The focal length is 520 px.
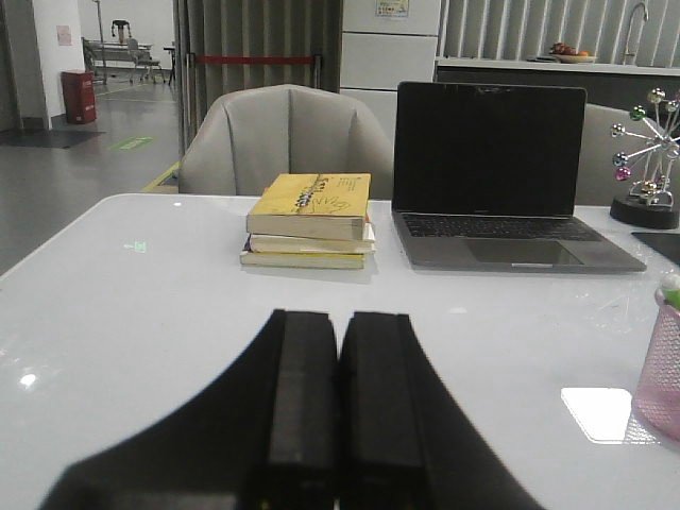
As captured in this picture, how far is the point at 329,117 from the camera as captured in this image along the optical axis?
1177mm

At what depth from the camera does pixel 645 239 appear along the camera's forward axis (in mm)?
793

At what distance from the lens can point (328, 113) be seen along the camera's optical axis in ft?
3.863

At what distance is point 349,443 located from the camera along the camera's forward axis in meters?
0.074

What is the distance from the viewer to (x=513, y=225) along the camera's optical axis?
79.9cm

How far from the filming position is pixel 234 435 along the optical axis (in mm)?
72

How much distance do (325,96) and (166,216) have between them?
533 millimetres

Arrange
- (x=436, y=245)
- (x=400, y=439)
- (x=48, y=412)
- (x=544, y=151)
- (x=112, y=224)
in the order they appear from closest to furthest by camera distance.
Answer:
(x=400, y=439), (x=48, y=412), (x=436, y=245), (x=112, y=224), (x=544, y=151)

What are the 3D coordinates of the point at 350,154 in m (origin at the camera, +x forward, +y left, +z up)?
(1.172, -0.020, 0.173)

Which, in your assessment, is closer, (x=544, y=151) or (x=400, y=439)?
(x=400, y=439)

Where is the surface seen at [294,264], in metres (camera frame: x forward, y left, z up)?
(0.644, 0.057, -0.041)

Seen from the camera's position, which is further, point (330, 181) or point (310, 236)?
point (330, 181)

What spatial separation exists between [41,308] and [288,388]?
1.745 ft

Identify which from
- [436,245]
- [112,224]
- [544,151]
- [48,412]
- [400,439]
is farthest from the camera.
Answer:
[544,151]

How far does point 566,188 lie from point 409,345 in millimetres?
833

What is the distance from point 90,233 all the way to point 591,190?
94.2cm

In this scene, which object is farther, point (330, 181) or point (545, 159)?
point (545, 159)

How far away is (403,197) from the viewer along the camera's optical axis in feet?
2.752

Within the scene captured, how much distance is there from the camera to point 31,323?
50.2 cm

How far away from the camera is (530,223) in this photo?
813 mm

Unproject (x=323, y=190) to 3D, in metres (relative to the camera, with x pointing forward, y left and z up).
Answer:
(0.732, 0.025, 0.057)

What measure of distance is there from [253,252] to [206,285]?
7.6 centimetres
